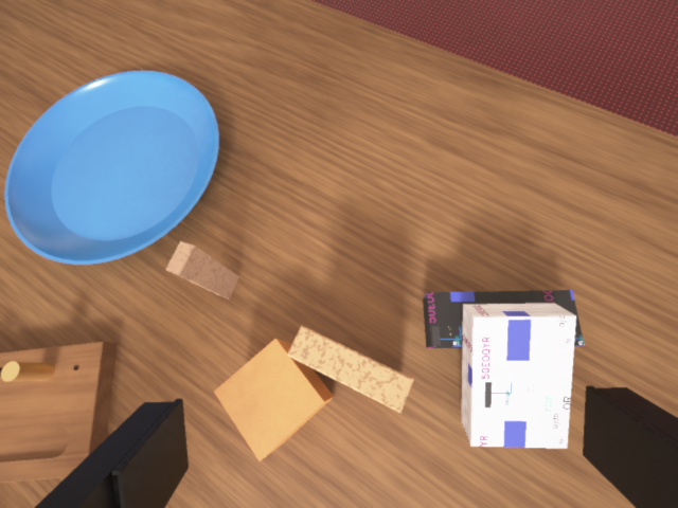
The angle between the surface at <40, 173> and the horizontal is 31°.
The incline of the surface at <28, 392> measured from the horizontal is 0°.
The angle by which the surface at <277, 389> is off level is 0°.
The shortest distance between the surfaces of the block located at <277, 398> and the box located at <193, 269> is 59 millimeters.
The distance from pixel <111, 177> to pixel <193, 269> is 173 millimeters.
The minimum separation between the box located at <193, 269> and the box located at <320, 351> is 81 millimeters.
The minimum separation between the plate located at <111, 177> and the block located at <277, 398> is 126 millimeters.
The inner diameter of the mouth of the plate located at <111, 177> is 185 millimeters.
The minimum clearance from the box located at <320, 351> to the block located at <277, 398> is 6 millimeters.
